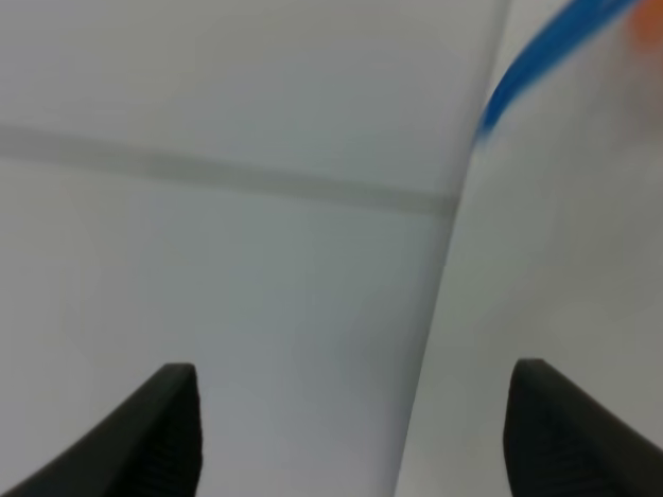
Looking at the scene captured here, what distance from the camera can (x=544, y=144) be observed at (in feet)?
1.61

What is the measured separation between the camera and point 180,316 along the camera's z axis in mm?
545

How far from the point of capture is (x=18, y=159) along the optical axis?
47.4 cm

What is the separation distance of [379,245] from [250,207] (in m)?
0.13

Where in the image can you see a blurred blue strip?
(543, 58)

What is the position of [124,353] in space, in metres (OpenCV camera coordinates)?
(-0.171, 0.087, 0.537)

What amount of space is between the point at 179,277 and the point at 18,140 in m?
0.16

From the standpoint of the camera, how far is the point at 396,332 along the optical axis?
631 mm

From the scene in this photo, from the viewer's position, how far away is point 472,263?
568mm

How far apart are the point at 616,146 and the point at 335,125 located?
8.49 inches

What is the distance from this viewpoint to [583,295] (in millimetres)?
434

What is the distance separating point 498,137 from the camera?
1.777 feet

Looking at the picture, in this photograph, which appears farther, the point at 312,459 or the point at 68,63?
the point at 312,459

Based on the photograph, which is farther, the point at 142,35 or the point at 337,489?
the point at 337,489

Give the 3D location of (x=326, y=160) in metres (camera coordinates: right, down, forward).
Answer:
(-0.004, -0.074, 0.540)

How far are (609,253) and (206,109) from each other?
306 millimetres

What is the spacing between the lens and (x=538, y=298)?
491mm
